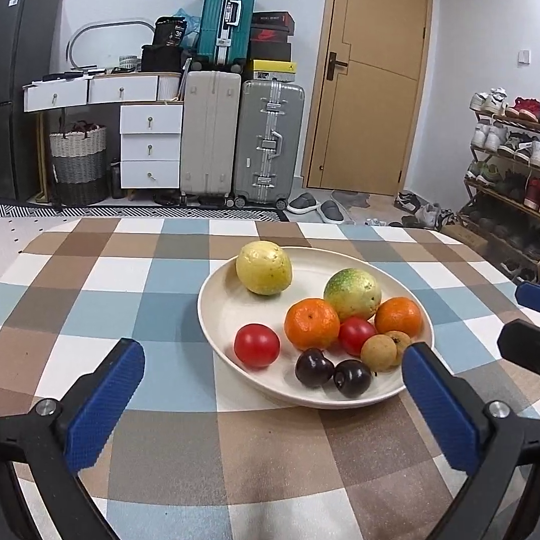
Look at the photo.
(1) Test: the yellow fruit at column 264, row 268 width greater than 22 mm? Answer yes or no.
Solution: Yes
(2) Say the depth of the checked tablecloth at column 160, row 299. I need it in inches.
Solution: 10.6 in
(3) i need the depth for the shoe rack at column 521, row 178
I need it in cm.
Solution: 120.3 cm
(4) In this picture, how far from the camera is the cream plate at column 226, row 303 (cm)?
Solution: 26.7 cm
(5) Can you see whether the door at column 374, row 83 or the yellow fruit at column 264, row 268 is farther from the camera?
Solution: The door
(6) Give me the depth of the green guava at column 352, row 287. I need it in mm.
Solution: 238 mm
